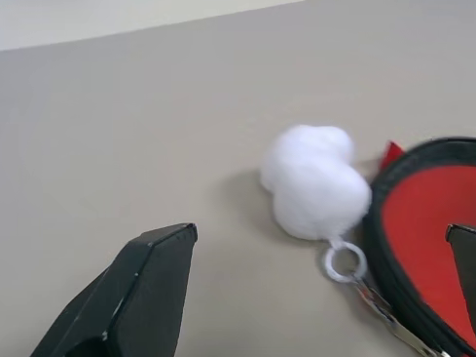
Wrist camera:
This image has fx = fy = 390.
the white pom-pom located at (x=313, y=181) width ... 4.4 cm
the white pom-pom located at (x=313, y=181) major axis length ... 6.5 cm
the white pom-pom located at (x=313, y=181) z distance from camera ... 19.2 cm
